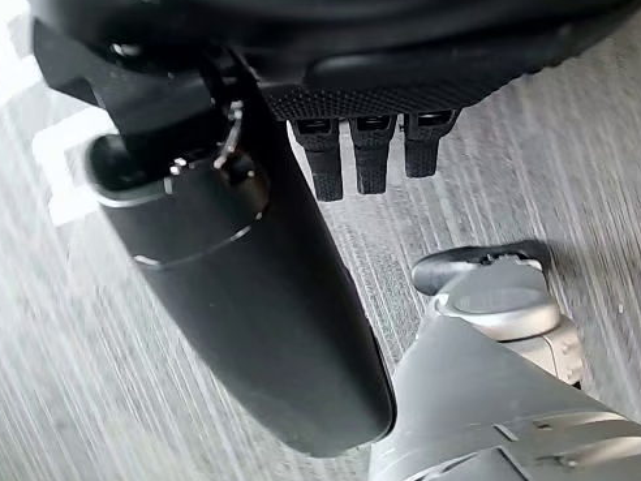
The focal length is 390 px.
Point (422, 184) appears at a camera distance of 57 centimeters.
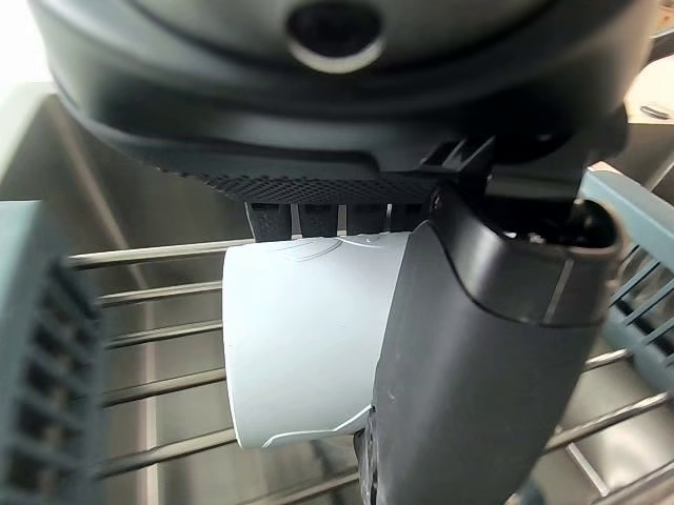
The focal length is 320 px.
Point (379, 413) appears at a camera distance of 10 centimeters.
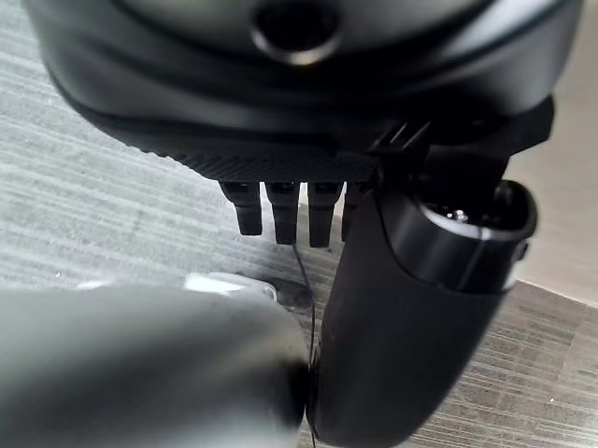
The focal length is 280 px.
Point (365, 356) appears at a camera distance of 8 centimeters.
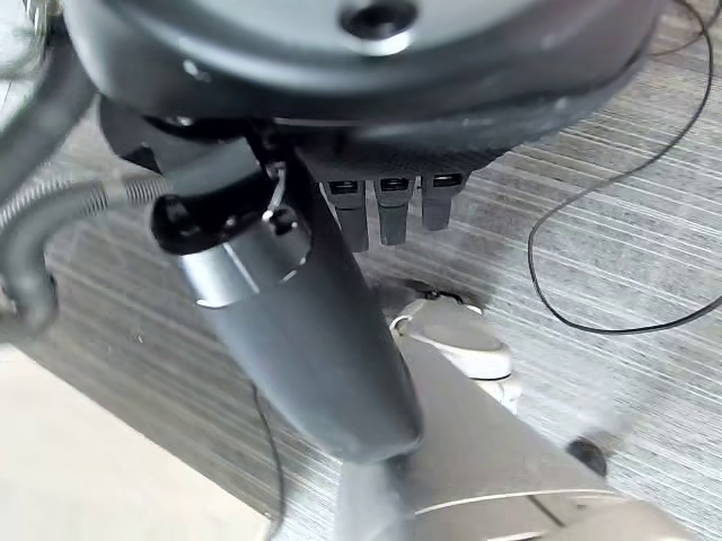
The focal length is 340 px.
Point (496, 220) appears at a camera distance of 57 centimeters.
